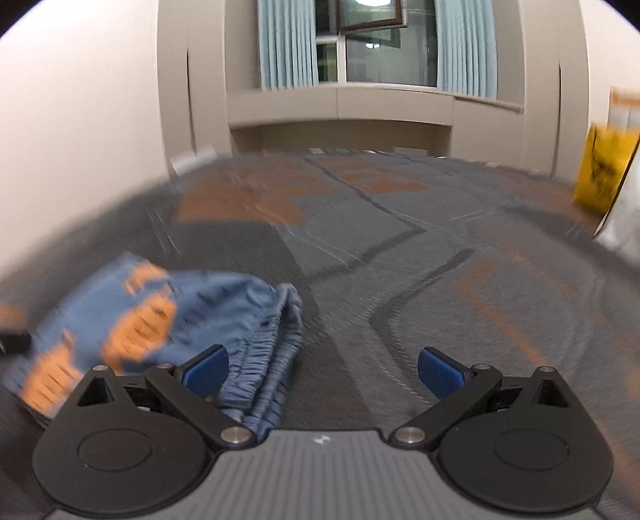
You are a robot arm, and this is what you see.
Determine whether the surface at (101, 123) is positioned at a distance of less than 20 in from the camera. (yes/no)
No.
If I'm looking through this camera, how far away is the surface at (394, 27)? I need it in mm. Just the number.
1446
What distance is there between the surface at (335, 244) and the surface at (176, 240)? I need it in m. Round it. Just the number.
0.25
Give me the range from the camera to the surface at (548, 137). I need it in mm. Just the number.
1292
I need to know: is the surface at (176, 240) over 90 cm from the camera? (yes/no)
No.
